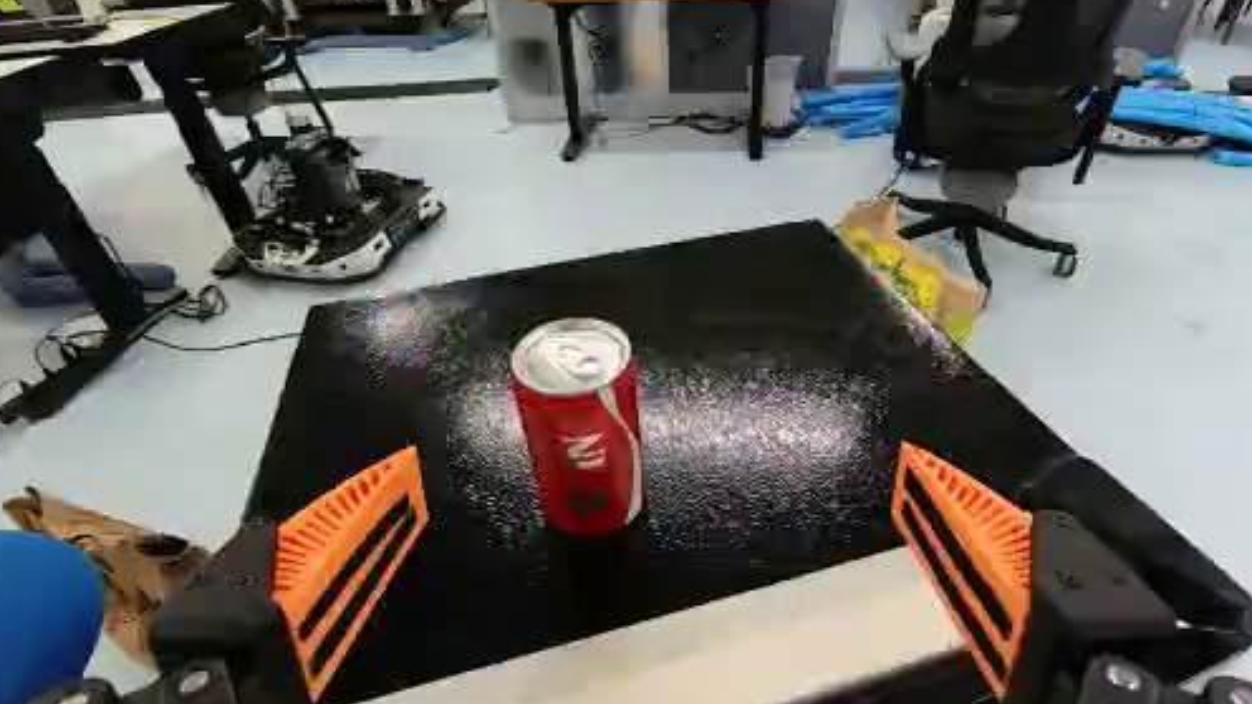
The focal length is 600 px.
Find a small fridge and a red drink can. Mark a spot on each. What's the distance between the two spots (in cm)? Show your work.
Small fridge: at (778, 359), depth ≈ 41.9 cm
Red drink can: at (581, 430), depth ≈ 26.3 cm
Offset in the image plane ≈ 12.1 cm
Depth offset = 41.9 − 26.3 = 15.6 cm
Total distance = √(offset in the image plane² + depth offset²) = √(12.1² + 15.6²) = 19.7 cm
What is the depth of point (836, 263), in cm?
51.4
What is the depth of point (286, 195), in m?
2.152
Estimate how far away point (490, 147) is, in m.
2.986
